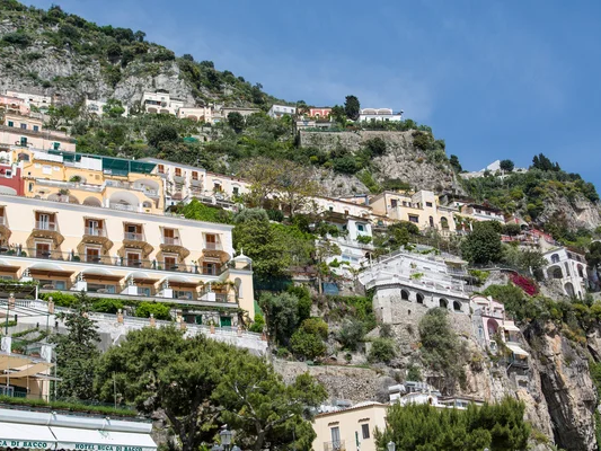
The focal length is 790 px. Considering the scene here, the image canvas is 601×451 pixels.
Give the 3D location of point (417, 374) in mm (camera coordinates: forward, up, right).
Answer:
(52758, -9922, 7788)

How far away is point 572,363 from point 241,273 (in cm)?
3433

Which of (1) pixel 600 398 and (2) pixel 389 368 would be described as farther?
(1) pixel 600 398

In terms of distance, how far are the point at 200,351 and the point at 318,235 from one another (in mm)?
41578

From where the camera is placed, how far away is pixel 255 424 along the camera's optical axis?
32.5m

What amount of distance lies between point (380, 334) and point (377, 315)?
3177mm

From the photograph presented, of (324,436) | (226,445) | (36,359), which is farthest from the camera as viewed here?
(324,436)

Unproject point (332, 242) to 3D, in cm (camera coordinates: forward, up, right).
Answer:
(7183, -158, 286)

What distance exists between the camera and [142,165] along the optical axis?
71555mm

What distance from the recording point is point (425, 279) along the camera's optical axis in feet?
218

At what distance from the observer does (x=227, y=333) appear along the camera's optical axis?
45605mm

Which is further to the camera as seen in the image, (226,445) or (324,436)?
(324,436)

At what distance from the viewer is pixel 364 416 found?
4120 cm

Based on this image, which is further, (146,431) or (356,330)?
(356,330)

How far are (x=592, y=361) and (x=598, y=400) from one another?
174 inches

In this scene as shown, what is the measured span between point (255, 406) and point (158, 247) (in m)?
22.9

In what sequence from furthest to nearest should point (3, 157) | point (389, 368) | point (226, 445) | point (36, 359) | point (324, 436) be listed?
point (3, 157) → point (389, 368) → point (324, 436) → point (36, 359) → point (226, 445)

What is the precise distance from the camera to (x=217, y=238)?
5575 centimetres

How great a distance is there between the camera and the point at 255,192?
76.4 meters

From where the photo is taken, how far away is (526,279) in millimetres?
79801

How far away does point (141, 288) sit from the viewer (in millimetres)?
49670

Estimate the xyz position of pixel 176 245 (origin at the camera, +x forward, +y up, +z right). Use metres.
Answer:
(53.65, -1.33, -8.39)

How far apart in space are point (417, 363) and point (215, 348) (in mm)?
24290
